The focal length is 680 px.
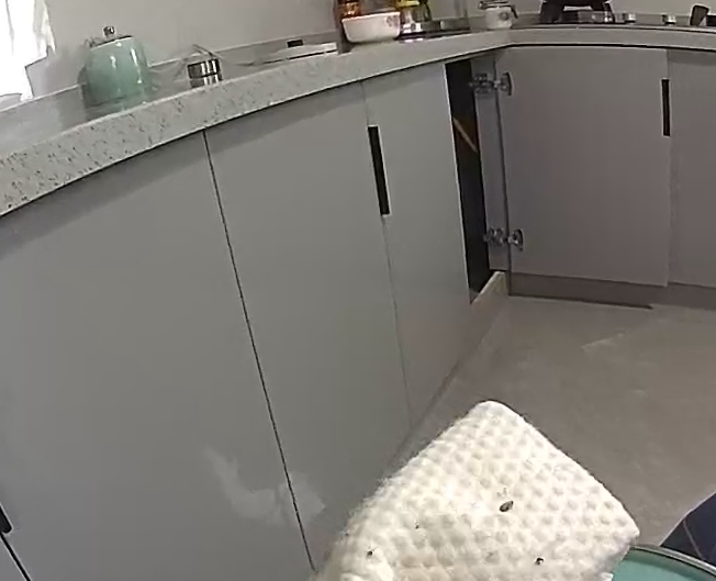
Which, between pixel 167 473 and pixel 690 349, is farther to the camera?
pixel 690 349

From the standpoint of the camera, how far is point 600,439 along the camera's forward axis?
1.307 meters

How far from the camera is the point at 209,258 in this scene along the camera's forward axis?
0.732 metres

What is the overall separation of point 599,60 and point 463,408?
3.147 ft

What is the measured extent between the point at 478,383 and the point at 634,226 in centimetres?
64.7

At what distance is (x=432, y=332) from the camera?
1.373m

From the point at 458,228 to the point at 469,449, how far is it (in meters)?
1.356

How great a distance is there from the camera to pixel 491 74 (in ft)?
5.739

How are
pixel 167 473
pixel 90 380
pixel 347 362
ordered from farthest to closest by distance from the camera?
pixel 347 362 > pixel 167 473 > pixel 90 380

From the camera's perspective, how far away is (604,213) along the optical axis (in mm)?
1766

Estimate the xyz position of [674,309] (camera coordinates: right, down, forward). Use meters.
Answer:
(0.897, 0.019, 1.791)

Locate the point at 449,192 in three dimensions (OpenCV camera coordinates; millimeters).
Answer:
(189, -208, 1407)

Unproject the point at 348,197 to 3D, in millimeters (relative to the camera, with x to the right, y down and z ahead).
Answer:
(-14, -141, 1013)

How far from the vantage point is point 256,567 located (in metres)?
0.833

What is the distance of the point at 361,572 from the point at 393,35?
5.637ft

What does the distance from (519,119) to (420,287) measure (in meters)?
0.731

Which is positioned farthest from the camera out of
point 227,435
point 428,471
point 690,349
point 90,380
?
point 690,349

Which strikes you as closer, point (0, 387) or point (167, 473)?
point (0, 387)

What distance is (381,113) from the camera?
1094mm

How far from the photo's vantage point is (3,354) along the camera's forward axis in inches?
19.39

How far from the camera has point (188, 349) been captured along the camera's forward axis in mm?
704

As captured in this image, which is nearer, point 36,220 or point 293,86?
point 36,220

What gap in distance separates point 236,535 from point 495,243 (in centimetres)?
135.6
